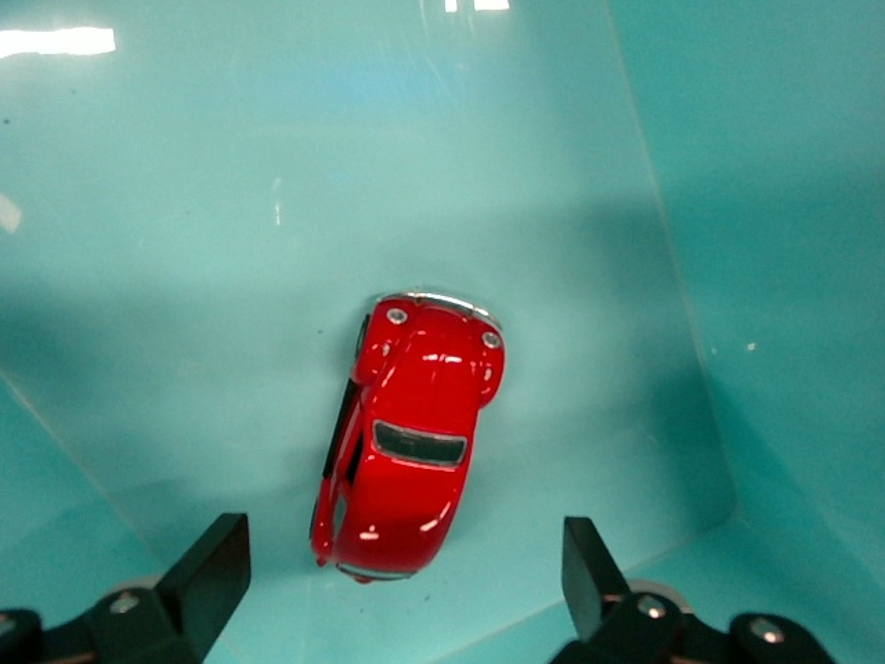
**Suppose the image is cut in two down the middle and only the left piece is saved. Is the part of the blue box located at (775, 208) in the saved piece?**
no

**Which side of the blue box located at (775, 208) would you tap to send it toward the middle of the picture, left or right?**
right

